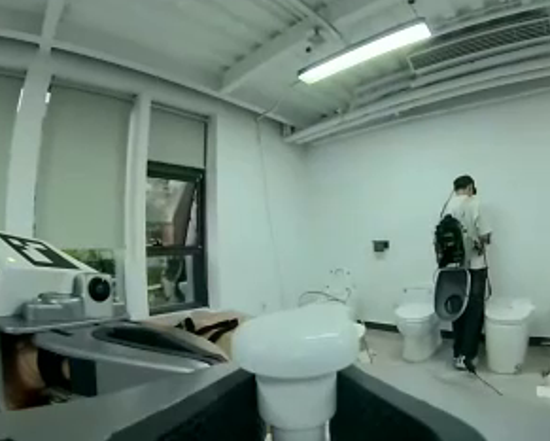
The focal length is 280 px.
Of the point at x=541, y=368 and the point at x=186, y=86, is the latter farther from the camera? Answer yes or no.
Yes.
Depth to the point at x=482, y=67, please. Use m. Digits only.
1.9
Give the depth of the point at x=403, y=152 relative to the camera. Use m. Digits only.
2.9
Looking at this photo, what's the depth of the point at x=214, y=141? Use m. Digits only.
2.9
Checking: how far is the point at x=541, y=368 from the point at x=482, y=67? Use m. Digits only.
2.5
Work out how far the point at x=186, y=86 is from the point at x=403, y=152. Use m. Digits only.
2.4
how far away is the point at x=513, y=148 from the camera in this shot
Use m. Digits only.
2.1
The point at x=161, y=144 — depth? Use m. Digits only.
2.7
